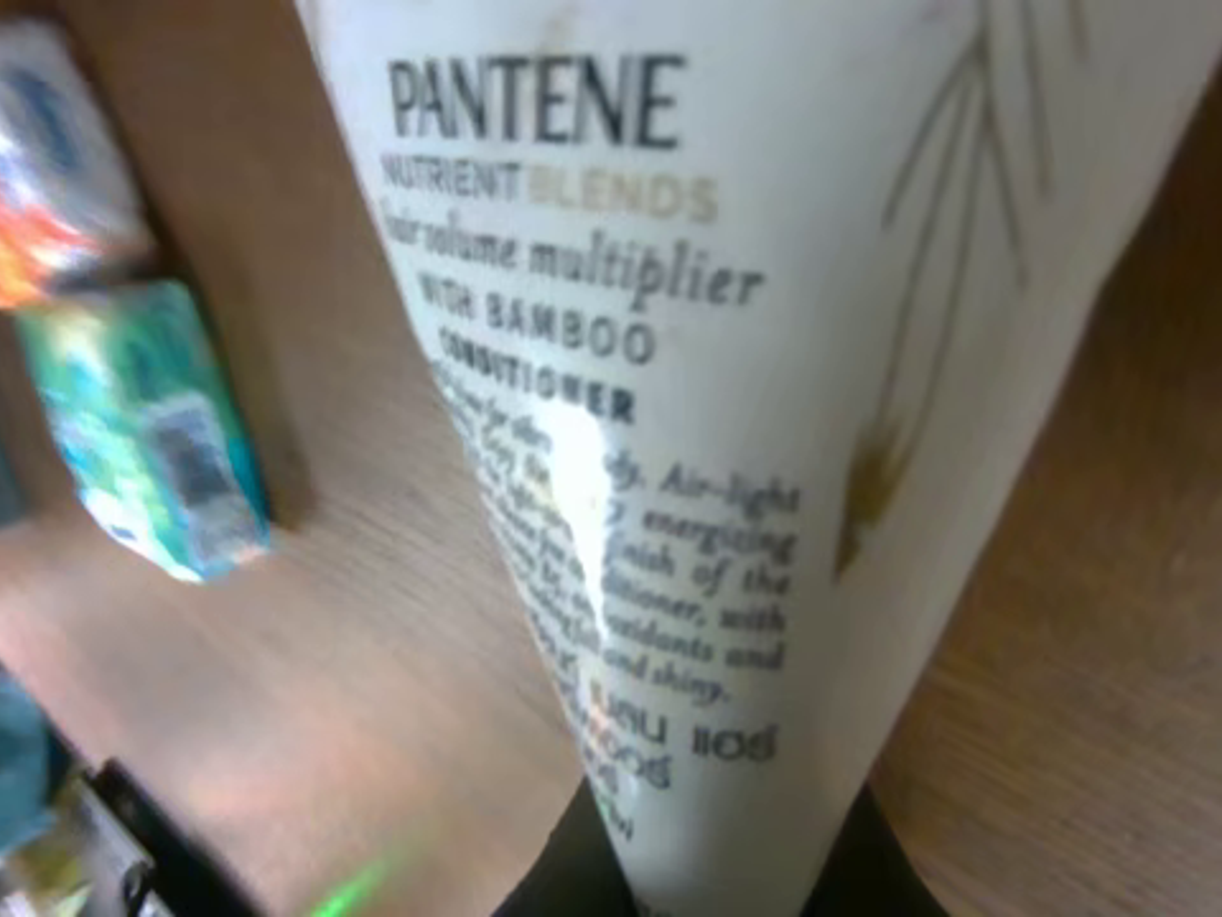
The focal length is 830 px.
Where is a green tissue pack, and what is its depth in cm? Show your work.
Location: (120, 357)
Edge pixels: (94, 294), (205, 579)
Size in the image = √((205 − 94)² + (579 − 294)²) = 306 px
Actual size ≈ 7.5 cm
Distance from the camera = focal length × actual size ÷ size in the image = 830 × 7.5 ÷ 306 = 20.3 cm
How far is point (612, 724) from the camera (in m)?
0.061
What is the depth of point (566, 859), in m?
0.062
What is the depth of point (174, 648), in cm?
35.0
